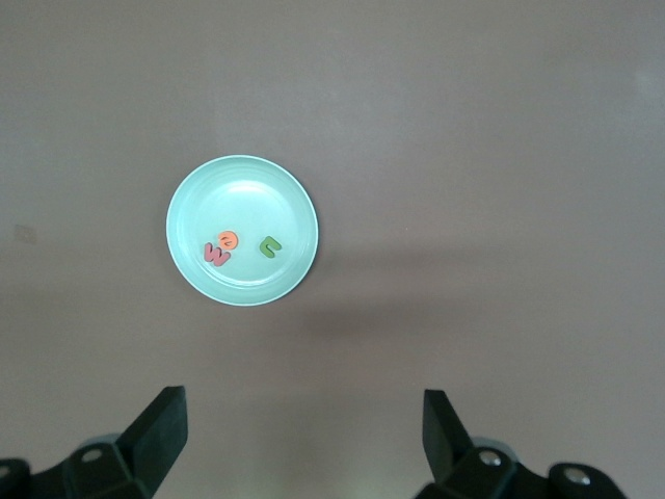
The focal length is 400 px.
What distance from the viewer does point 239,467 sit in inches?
24.07

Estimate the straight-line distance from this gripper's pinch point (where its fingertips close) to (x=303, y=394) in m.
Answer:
0.45

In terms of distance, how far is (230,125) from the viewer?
525 mm

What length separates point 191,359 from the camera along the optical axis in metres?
0.58

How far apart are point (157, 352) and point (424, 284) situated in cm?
39.6

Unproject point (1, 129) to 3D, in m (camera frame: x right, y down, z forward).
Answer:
(-0.443, -0.162, 0.529)

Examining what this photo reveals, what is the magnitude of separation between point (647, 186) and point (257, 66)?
0.54 metres

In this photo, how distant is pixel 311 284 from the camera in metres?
0.56

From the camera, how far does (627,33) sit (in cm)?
50.0

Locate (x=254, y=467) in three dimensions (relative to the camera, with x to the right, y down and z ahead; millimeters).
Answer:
(-124, 331, 611)

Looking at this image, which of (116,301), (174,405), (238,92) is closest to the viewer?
(174,405)

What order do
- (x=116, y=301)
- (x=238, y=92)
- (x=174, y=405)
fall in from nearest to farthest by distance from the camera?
(x=174, y=405) → (x=238, y=92) → (x=116, y=301)

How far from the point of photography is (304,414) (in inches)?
23.41

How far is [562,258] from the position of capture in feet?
1.80

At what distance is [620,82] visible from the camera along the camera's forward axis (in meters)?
0.51

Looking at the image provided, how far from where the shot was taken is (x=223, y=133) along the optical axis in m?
0.53

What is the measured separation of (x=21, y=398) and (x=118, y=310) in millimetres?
213

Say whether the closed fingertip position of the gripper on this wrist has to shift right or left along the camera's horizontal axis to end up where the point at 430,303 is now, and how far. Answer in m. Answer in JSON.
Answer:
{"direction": "right", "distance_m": 0.145}

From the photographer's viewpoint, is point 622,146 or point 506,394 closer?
point 622,146

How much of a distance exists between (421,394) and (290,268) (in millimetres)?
267

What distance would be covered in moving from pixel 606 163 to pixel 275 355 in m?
0.52

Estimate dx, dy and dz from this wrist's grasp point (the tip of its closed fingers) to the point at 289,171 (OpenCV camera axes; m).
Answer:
(-0.050, -0.166, 0.371)

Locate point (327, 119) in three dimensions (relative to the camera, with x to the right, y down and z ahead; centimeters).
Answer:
(-0.9, -17.2, 52.2)

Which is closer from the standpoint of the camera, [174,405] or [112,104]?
[174,405]

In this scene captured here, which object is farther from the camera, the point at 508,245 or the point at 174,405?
the point at 508,245

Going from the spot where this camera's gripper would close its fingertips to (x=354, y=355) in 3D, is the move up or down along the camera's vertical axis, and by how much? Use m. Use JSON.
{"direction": "down", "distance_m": 0.089}

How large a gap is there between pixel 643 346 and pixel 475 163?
1.186ft
